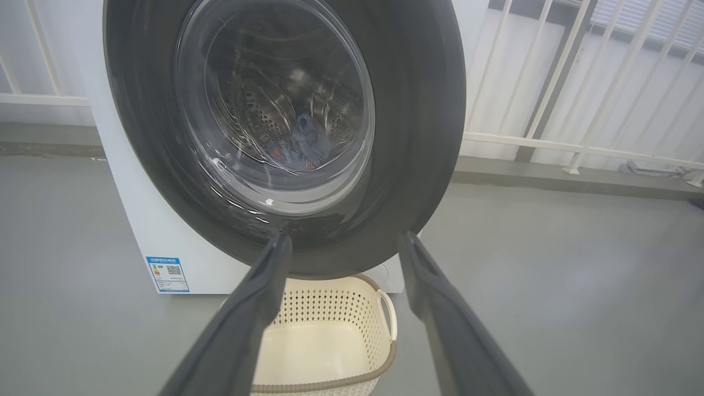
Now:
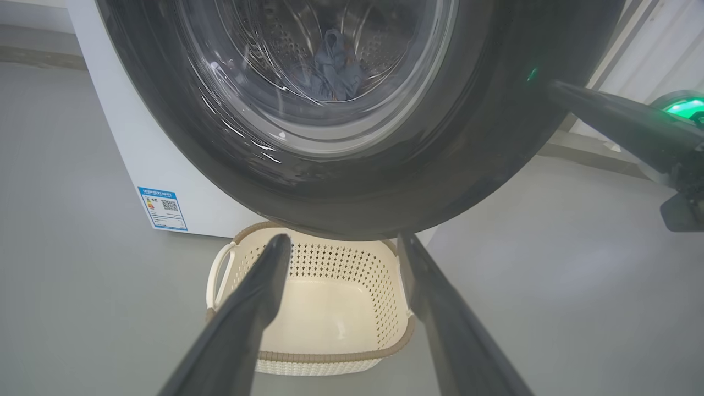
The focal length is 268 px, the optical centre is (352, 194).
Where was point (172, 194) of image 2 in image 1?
[176, 260]
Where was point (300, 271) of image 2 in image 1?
[294, 318]
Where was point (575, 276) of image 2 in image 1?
[548, 291]
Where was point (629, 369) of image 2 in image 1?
[609, 371]
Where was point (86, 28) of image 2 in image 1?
[111, 135]
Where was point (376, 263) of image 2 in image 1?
[361, 301]
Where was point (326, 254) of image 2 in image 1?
[316, 298]
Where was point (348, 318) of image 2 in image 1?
[341, 356]
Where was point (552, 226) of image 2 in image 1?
[523, 248]
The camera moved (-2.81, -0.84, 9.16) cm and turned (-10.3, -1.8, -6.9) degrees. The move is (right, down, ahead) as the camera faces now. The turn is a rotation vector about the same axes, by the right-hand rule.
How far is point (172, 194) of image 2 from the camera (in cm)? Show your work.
In image 1: (176, 260)
Lens distortion: small
Without the rotation = (176, 260) rotated by (10.3, 1.8, 6.9) degrees = (188, 190)
Shift in x = 188 - 172 = 16 px
Pixels from centre = 188 - 352 = -164 px
Depth = (focal length · move right - pixels from centre · move ahead) / shift = (268 · (-2.81) - (-164) · 9.16) / 16 = (-753.08 - (-1502.24)) / 16 = 749.16 / 16 = 46.8 cm
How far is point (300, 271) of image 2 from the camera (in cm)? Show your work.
In image 1: (294, 318)
Lens distortion: small
Without the rotation = (294, 318) rotated by (10.3, 1.8, 6.9) degrees = (295, 256)
Shift in y = 256 - 271 = -15 px
Pixels from centre = 256 - 194 = 62 px
Depth = (focal length · move down - pixels from centre · move ahead) / shift = (268 · (-0.84) - 62 · 9.16) / (-15) = (-225.12 - 567.92) / (-15) = -793.04 / (-15) = 52.9 cm
